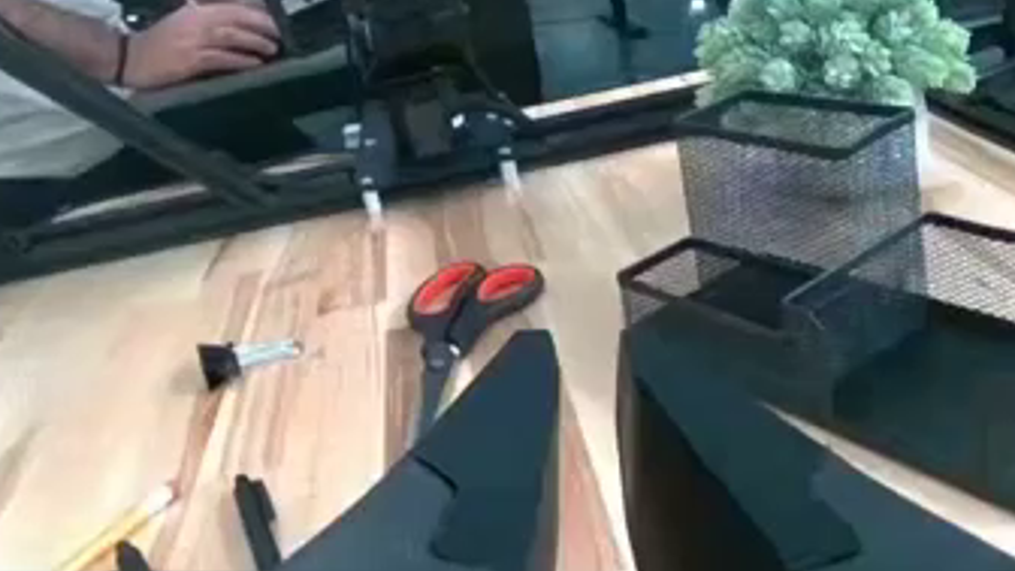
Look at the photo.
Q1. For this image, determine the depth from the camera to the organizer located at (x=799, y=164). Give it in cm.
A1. around 43 centimeters

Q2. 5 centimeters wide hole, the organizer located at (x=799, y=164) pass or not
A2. no

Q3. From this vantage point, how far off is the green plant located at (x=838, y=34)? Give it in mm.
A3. around 536 millimeters

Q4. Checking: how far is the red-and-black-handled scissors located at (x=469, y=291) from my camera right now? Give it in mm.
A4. around 555 millimeters

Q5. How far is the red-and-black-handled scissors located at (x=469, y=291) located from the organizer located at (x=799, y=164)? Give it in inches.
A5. around 8 inches

